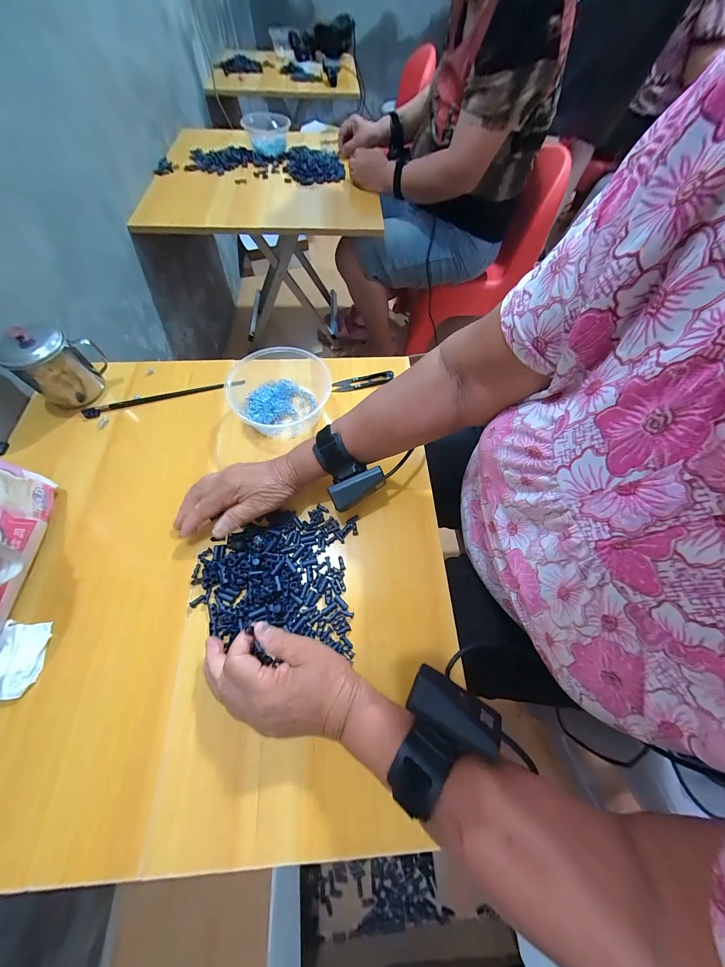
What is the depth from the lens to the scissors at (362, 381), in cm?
49.4
